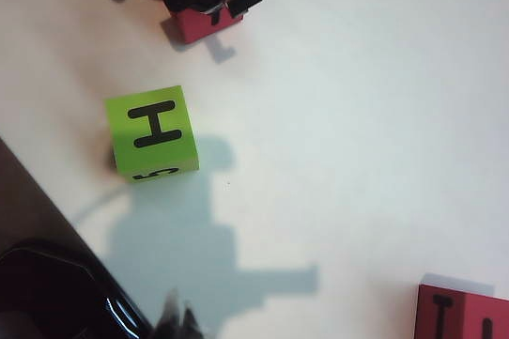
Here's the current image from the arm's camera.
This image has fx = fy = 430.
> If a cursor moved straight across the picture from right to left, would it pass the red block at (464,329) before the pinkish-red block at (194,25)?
Yes.
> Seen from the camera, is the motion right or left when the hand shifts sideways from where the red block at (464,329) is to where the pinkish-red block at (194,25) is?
Left.
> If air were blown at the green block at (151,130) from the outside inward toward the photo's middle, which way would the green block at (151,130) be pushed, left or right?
Right.
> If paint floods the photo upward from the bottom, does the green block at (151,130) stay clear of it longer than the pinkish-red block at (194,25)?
No.
